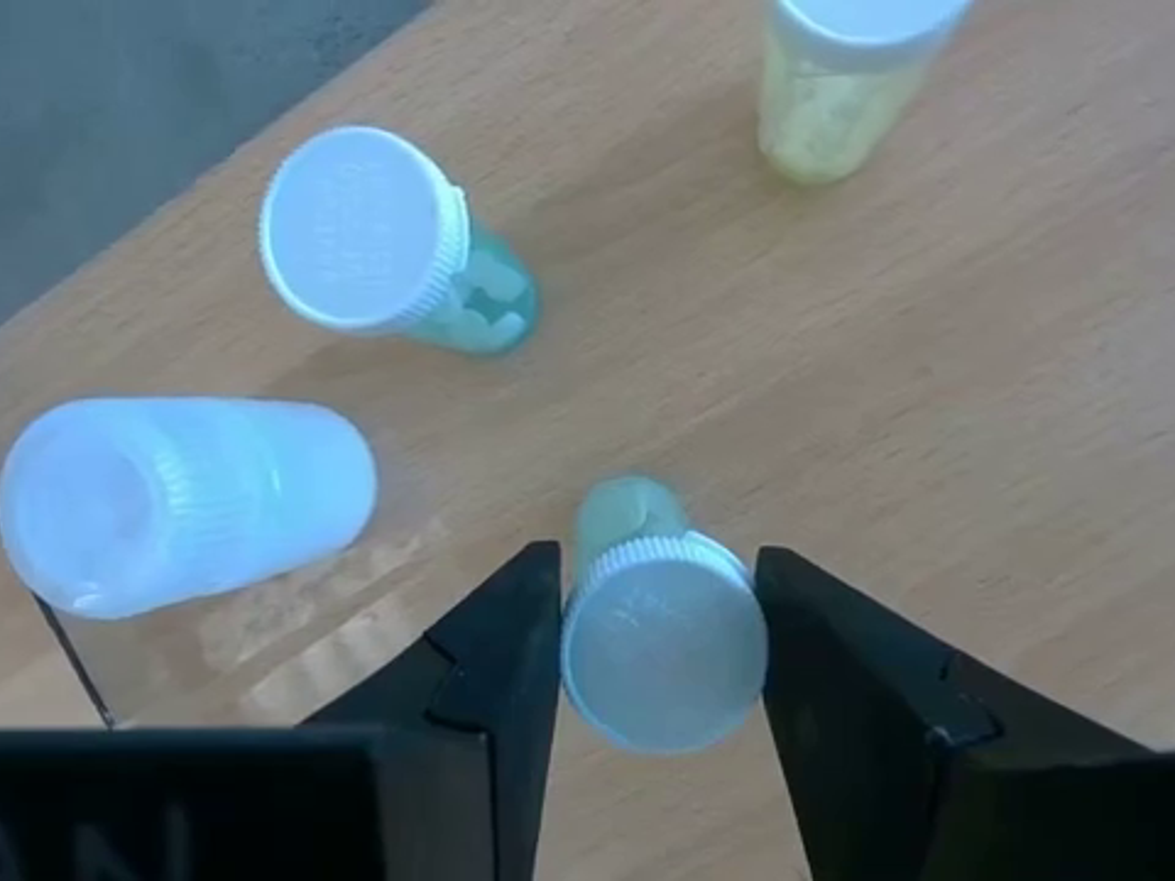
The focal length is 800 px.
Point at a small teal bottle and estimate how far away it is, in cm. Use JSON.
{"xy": [383, 258], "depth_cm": 10.2}
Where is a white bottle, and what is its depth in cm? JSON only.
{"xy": [177, 498], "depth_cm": 11.1}
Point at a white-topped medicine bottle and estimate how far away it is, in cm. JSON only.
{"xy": [850, 47], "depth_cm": 9.4}
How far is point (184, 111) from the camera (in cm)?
121.6
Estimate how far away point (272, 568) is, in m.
0.139
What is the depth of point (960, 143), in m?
0.148
